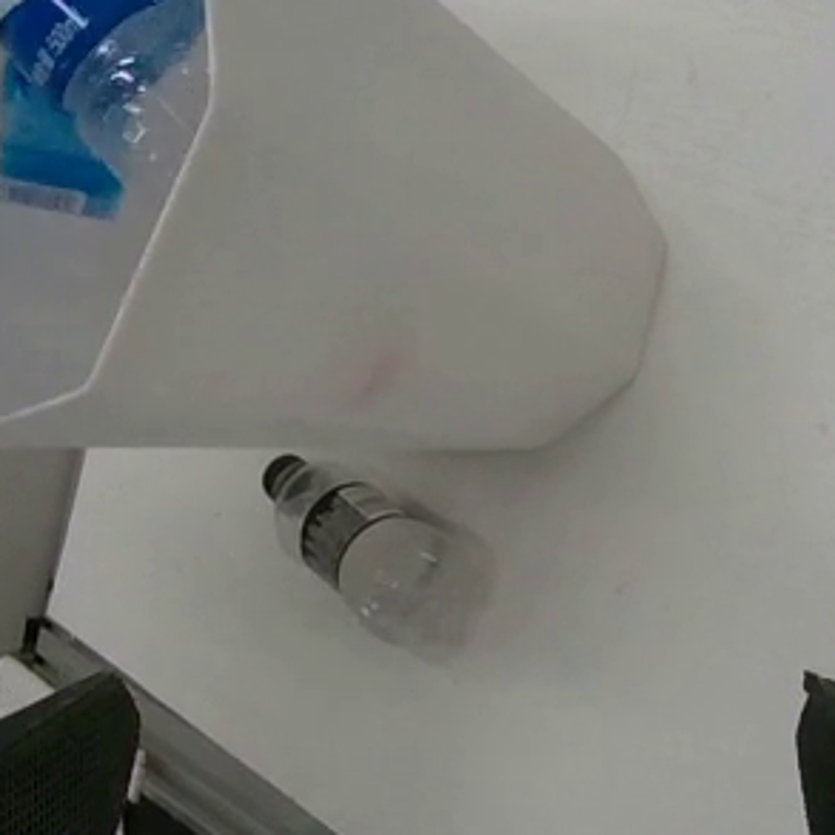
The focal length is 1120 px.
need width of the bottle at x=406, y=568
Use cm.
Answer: 5.6
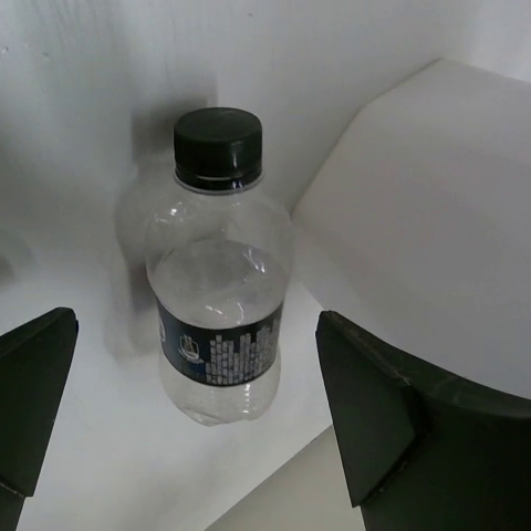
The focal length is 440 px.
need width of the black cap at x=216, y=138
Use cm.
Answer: 2.9
